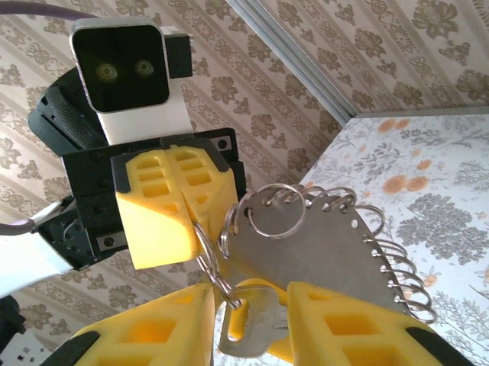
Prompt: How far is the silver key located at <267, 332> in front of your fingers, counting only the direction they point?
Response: Close to 13 mm.

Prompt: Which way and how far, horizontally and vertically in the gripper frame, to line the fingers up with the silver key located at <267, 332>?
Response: It's 7 mm right and 33 mm down in the gripper's frame.

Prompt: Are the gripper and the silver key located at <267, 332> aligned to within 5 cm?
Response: Yep.

